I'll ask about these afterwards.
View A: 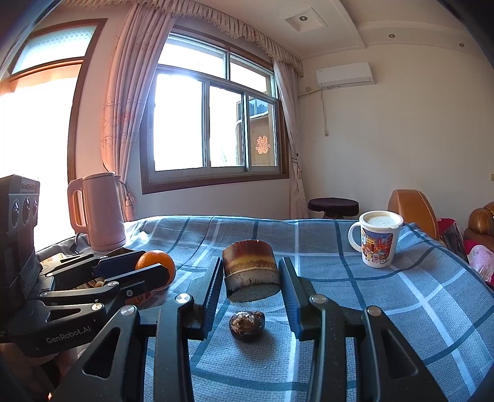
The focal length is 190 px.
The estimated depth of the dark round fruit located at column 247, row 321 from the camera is 0.2 meters.
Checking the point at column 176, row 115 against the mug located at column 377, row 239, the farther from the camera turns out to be the point at column 176, row 115.
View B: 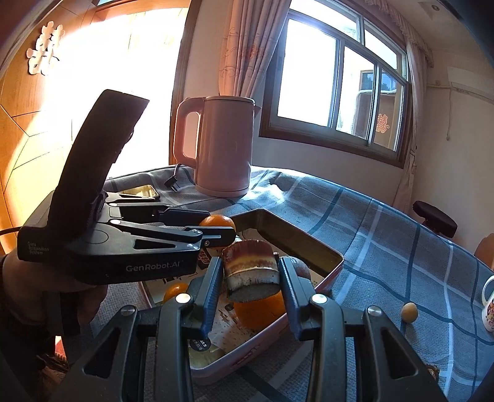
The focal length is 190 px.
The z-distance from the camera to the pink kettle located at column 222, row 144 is 0.4 meters.
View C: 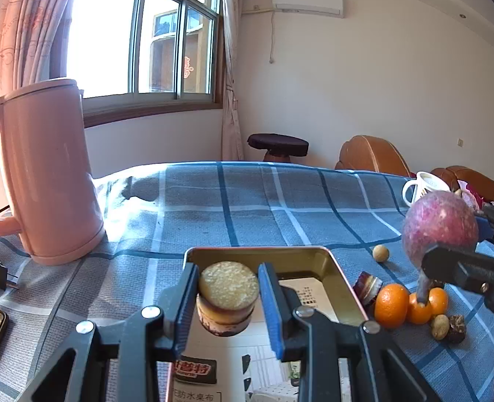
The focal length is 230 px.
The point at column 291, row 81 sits 2.2 meters from the camera.
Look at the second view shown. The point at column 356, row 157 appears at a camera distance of 1.4 meters.
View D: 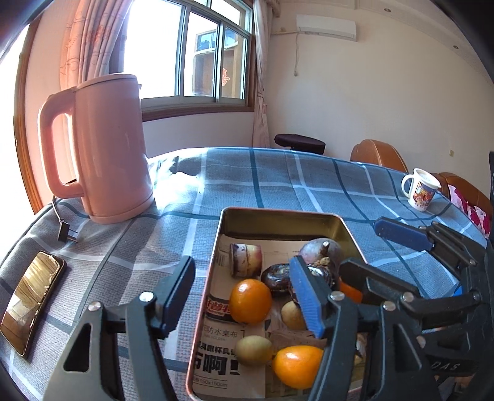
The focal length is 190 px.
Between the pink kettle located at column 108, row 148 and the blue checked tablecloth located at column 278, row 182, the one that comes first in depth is the pink kettle.
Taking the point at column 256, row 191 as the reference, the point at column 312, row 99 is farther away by 1.7 meters.
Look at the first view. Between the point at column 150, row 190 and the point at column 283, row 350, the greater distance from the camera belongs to the point at column 150, row 190.
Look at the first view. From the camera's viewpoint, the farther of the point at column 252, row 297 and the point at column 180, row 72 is the point at column 180, row 72.
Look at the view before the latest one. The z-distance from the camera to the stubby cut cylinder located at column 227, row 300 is 0.1 meters.
